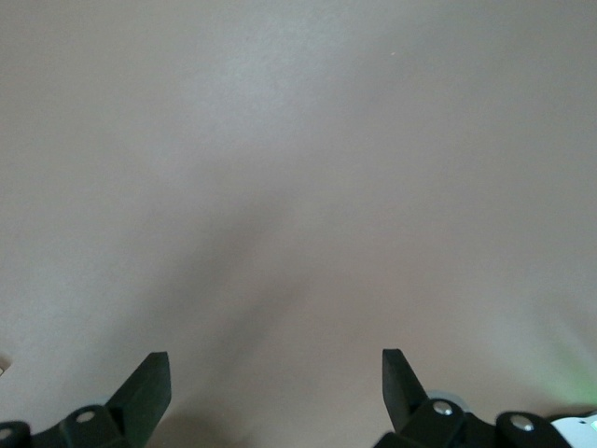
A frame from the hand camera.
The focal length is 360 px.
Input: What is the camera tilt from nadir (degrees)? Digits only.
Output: 16
